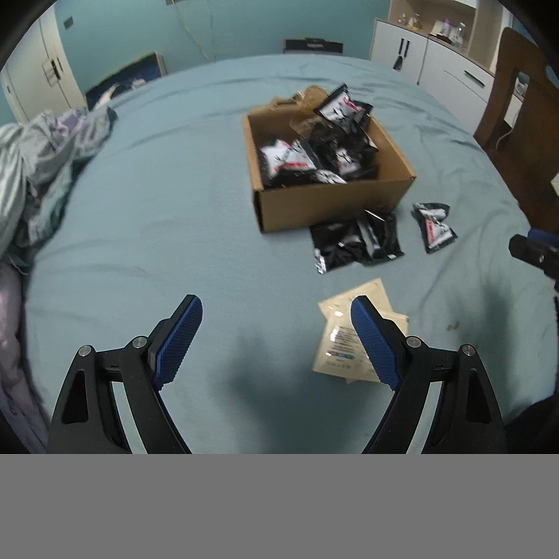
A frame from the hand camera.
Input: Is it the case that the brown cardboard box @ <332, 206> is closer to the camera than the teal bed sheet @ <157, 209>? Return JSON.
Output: {"estimate": true}
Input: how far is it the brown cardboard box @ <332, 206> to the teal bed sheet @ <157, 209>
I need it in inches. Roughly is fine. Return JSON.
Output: {"estimate_in": 9}
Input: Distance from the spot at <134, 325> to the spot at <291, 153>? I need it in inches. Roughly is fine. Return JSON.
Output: {"estimate_in": 11}
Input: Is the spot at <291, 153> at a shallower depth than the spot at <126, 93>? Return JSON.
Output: {"estimate": true}
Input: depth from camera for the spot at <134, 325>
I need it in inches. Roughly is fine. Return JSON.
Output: {"estimate_in": 8}
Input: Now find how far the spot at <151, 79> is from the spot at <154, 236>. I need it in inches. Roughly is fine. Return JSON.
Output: {"estimate_in": 61}
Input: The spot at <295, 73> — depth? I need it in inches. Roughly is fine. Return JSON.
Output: {"estimate_in": 19}
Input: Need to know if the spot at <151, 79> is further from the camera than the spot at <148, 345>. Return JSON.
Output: {"estimate": true}
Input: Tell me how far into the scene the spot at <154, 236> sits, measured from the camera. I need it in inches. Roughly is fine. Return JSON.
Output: {"estimate_in": 10}
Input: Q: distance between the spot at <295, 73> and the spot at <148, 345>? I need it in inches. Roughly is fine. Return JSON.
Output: {"estimate_in": 26}
